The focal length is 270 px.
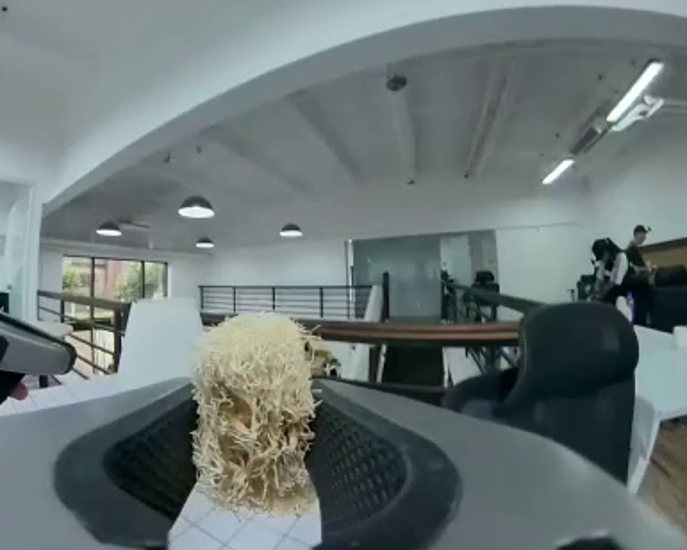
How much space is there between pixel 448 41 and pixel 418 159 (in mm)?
4819

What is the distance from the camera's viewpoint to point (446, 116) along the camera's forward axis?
12.854ft

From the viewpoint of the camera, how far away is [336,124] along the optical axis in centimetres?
403.9

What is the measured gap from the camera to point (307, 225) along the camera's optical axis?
6.997 m

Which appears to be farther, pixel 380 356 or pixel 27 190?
pixel 380 356

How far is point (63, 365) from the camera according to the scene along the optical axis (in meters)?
0.130

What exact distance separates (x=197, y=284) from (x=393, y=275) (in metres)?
5.323

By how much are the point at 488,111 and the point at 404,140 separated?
1527mm

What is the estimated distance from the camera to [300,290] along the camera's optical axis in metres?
7.134

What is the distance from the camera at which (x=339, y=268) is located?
691.8 centimetres

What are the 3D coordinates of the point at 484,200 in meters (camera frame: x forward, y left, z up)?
(6.132, -3.314, 1.628)

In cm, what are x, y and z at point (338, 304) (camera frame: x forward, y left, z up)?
(710.9, 12.8, -76.5)

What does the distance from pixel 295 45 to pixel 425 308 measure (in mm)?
6594

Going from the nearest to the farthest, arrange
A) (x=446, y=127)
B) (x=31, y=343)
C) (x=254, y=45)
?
(x=31, y=343) → (x=254, y=45) → (x=446, y=127)

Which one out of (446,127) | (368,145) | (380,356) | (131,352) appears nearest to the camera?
(131,352)

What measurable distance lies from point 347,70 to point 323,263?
5950 millimetres

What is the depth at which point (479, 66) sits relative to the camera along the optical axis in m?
2.743

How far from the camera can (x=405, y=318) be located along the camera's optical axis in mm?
7040

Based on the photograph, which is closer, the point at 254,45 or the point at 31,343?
the point at 31,343

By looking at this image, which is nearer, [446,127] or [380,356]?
[446,127]

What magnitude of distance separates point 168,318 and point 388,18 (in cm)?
134.3

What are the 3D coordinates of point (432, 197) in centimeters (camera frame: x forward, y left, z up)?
(641.3, -216.5, 179.3)

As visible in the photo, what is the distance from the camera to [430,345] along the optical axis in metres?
0.949
